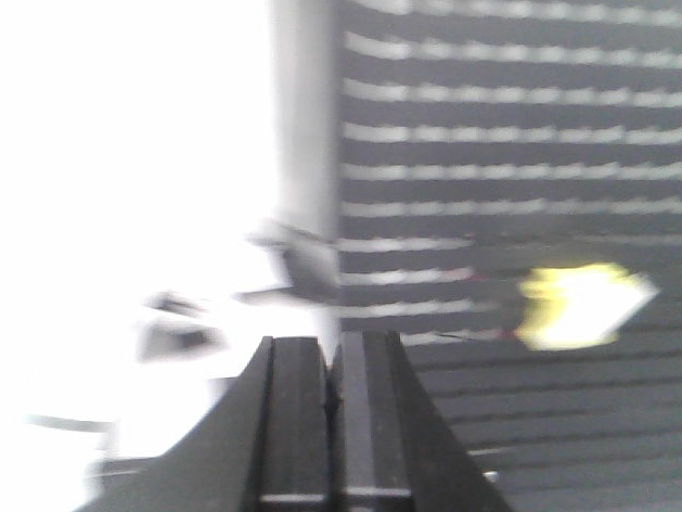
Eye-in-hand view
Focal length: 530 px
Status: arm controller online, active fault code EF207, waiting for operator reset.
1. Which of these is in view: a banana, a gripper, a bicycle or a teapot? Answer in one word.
Gripper
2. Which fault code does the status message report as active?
Fault code EF207
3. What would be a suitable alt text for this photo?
A blurry, overexposed view past dark gripper fingers toward a grey surface with pale stripes.
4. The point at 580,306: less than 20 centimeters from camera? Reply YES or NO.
NO.
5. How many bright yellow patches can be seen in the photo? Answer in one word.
One
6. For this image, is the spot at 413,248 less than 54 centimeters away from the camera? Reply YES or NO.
YES.
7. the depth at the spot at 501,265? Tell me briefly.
26.1 centimeters, roughly.
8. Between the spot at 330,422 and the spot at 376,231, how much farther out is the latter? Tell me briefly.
It's 16.2 centimeters farther away.
